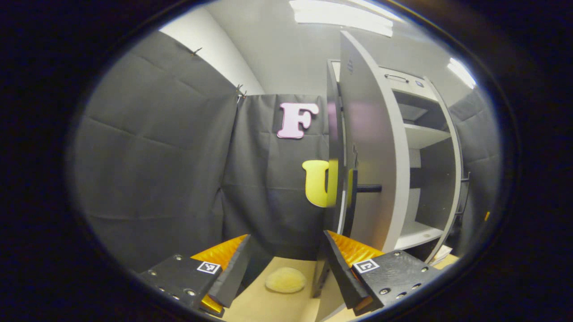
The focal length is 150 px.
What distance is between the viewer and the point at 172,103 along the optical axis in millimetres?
479

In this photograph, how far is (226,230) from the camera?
0.78 metres

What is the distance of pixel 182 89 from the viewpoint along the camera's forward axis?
0.52 meters

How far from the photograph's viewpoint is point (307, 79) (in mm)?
2205

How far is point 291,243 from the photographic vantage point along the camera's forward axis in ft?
2.52

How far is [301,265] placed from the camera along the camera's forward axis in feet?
2.22

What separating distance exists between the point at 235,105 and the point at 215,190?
75.8 centimetres

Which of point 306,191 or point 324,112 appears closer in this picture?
point 306,191

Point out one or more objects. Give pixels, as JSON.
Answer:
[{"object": "pale round coaster", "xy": [285, 280]}]

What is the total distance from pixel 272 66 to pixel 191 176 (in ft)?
7.80

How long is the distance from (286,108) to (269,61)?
1666 mm

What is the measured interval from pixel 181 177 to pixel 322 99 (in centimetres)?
113.9

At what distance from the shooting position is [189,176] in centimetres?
61.0

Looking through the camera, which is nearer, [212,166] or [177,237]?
[177,237]

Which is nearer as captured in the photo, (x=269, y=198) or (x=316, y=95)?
(x=269, y=198)

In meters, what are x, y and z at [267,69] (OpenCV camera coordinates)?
(-0.336, -1.881, 2.008)

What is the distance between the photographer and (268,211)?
807 mm

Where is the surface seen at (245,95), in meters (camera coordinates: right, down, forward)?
(-0.351, -0.666, 1.078)
